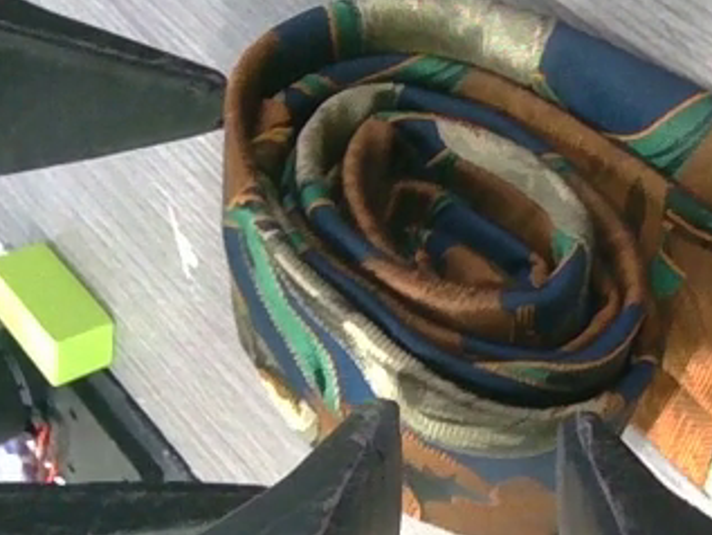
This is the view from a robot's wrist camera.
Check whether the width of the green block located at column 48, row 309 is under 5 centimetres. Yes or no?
yes
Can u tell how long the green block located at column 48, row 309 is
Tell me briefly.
About 5.6 centimetres.
